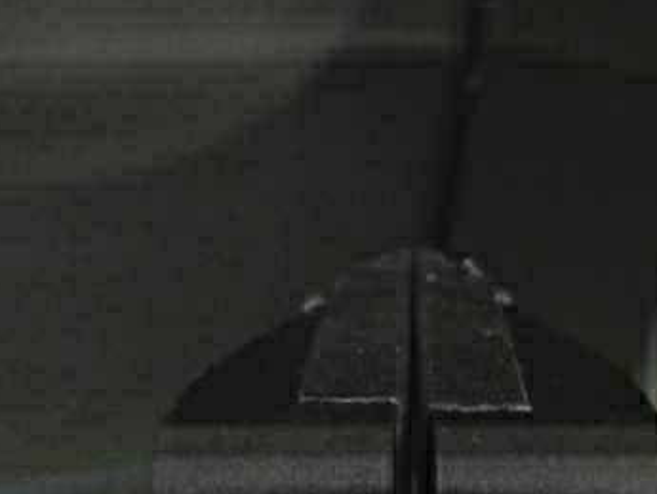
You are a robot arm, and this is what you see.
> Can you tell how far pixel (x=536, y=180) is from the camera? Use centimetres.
29.2 centimetres.
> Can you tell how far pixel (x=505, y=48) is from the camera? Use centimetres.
29.0 centimetres.
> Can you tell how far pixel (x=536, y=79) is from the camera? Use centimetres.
28.3 centimetres.
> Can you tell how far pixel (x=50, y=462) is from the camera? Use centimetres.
29.8 centimetres.
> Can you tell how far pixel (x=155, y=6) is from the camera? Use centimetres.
25.2 centimetres.
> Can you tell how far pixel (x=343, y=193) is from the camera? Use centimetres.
30.6 centimetres.
